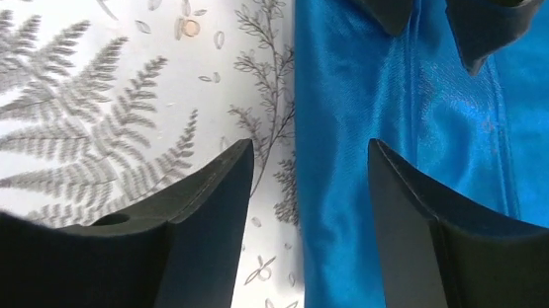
The cloth at (526, 137) — how far ahead of the fingertips along the approach axis?

1.5 inches

what's the side-to-side gap from the fingers to the cloth at (526, 137)

Right: 4.6 inches

